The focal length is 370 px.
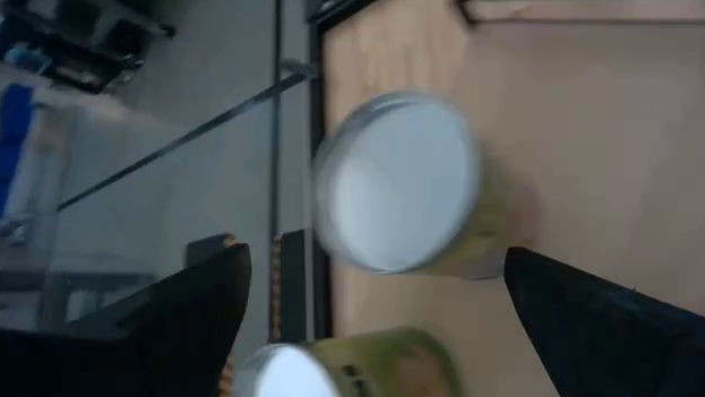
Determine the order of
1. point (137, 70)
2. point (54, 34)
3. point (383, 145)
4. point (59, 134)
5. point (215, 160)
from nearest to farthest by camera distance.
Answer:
point (383, 145)
point (215, 160)
point (54, 34)
point (137, 70)
point (59, 134)

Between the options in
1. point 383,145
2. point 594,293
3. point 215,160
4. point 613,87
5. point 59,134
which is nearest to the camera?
point 594,293

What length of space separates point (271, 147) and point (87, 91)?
2837 millimetres

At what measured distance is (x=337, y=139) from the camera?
0.153 meters

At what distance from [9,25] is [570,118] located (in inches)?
158.06

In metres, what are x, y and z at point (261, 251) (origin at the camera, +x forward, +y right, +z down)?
(1.779, -0.439, 0.258)

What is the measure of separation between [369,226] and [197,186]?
2.369 metres

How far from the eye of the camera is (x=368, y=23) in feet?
1.629

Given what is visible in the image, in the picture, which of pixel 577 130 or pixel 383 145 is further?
pixel 577 130

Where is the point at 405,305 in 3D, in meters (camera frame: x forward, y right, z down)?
(0.219, 0.032, 0.065)

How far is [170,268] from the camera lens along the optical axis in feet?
7.427

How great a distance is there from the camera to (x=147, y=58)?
3275 millimetres

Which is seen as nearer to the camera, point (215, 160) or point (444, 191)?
point (444, 191)

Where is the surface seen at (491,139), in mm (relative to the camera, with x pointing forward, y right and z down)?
(209, 80, -34)

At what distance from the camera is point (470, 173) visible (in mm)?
115

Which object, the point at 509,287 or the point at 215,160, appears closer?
the point at 509,287

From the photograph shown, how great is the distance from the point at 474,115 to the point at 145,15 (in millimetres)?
3777

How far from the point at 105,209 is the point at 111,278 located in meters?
1.077

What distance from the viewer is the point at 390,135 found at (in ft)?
0.450

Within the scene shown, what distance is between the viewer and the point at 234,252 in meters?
0.096

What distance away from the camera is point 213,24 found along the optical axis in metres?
2.652

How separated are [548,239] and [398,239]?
99mm

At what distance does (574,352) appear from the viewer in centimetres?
8.0
